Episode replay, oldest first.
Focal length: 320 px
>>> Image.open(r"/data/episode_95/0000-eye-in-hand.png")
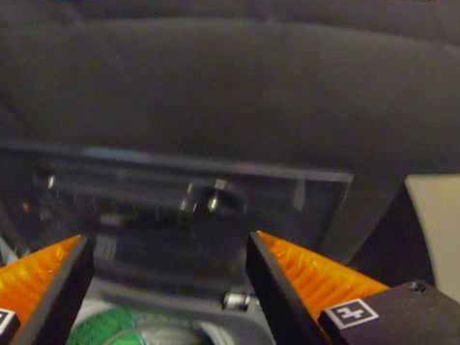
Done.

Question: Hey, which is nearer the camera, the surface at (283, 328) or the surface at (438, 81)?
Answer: The surface at (283, 328) is closest.

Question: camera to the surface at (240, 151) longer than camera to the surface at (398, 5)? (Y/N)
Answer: Y

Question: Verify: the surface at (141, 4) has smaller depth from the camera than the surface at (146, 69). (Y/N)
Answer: Y

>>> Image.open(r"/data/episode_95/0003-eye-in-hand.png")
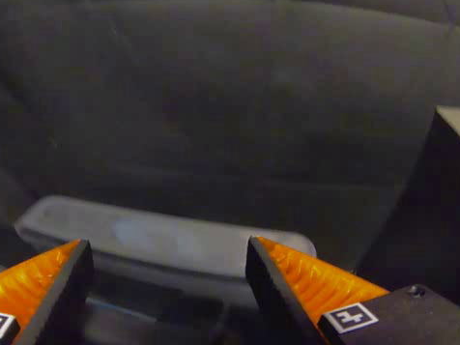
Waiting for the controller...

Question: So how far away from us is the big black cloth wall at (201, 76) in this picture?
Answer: I'd say 50.9 centimeters.

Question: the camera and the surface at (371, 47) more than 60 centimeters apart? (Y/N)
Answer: N

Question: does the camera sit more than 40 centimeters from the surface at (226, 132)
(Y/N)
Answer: Y

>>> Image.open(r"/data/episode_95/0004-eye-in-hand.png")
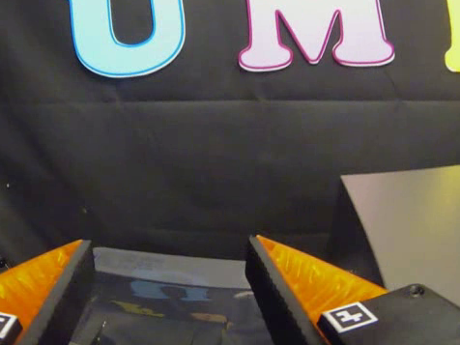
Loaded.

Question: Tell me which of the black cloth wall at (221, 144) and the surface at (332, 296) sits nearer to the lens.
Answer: The surface at (332, 296) is closer to the camera.

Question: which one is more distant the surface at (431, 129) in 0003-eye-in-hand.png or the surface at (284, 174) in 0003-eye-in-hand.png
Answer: The farther one is the surface at (284, 174) in 0003-eye-in-hand.png.

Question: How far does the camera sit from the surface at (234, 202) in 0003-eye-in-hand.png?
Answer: I'd say 68.5 centimeters.

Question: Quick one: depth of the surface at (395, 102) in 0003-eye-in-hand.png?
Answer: 50.4 centimeters from the camera.

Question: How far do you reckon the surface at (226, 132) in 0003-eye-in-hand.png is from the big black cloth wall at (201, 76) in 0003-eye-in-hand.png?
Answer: The distance is about 12.7 centimeters.

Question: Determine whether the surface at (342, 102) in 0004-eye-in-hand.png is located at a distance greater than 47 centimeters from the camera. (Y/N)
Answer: Y

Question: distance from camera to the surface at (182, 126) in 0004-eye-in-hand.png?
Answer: Depth: 69.4 centimeters.

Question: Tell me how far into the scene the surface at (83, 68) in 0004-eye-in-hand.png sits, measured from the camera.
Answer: The depth is 65.3 centimeters.

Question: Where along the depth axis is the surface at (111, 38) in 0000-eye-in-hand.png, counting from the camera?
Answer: About 46.2 centimeters.

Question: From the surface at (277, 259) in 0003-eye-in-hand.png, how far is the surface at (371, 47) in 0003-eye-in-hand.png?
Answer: Roughly 46.5 centimeters.

